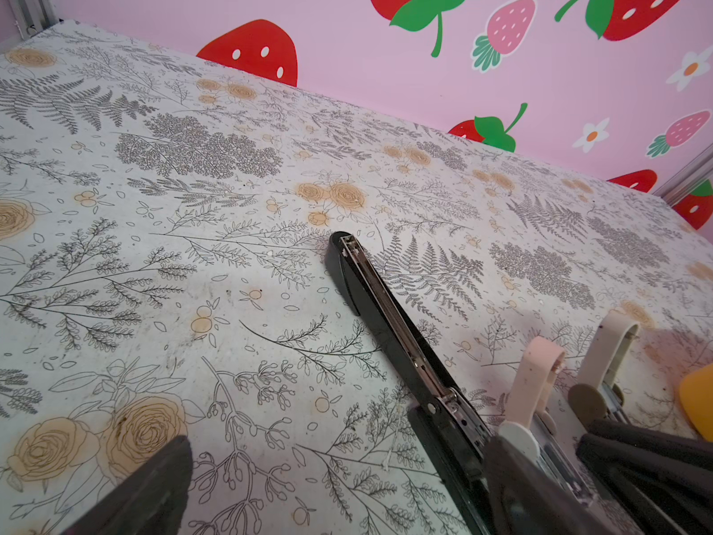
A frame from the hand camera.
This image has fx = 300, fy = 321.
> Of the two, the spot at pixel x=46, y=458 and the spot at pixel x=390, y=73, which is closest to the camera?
The spot at pixel x=46, y=458.
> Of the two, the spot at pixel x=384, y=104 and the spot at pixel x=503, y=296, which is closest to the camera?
The spot at pixel x=503, y=296.
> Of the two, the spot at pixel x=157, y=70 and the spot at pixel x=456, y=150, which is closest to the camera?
The spot at pixel x=157, y=70.
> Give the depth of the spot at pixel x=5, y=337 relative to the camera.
15.4 centimetres.
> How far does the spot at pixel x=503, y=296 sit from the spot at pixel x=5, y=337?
38.1 centimetres.
